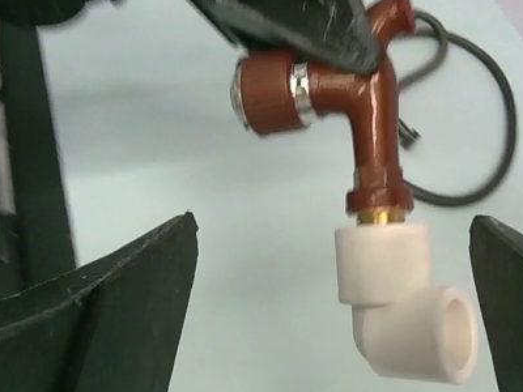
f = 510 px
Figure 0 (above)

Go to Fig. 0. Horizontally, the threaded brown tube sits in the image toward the right.
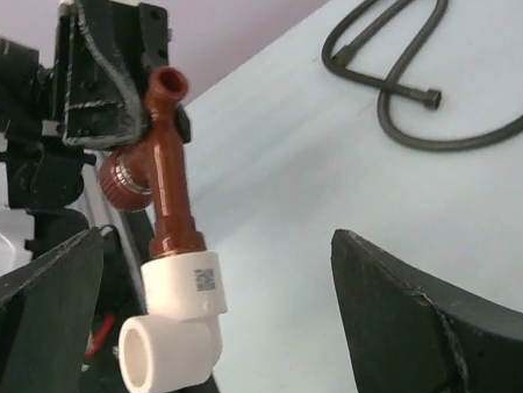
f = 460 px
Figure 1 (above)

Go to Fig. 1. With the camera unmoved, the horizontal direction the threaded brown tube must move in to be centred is right.
